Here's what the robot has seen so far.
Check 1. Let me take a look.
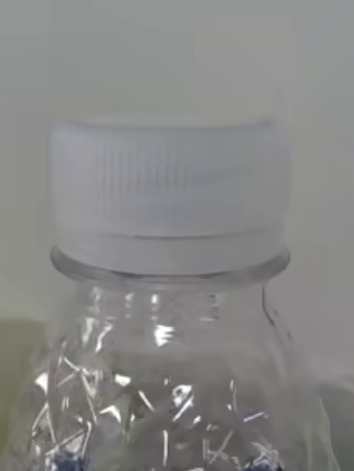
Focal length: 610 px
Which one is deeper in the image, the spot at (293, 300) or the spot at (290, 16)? The spot at (293, 300).
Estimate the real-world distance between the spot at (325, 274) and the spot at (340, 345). Approximately 5.4 cm.
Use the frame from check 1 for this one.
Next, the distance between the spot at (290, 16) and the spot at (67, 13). Approximately 11.8 cm.
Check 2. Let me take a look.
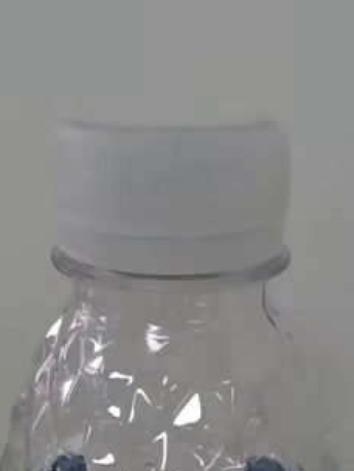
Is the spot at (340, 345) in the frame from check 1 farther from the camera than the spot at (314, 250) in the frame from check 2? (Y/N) Y.
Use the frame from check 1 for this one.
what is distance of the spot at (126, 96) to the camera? Approximately 34.7 cm.
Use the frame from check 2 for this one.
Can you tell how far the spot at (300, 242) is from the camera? Approximately 19.5 cm.
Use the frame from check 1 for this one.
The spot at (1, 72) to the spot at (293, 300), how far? Approximately 22.0 cm.
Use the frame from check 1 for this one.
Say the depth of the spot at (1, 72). Approximately 36.7 cm.
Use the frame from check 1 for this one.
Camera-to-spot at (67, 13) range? Approximately 33.5 cm.
